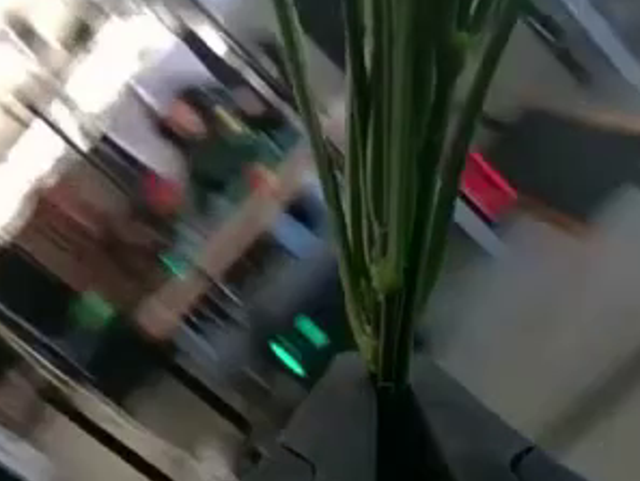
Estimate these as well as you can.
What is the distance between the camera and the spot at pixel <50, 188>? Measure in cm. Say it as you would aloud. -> three hundred thirteen centimetres
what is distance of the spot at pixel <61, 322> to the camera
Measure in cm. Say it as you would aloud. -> two hundred eighty-nine centimetres
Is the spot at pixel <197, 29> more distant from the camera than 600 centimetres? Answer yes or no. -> no
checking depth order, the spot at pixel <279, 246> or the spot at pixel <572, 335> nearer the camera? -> the spot at pixel <572, 335>
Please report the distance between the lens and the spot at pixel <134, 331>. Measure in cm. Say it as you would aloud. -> three hundred four centimetres
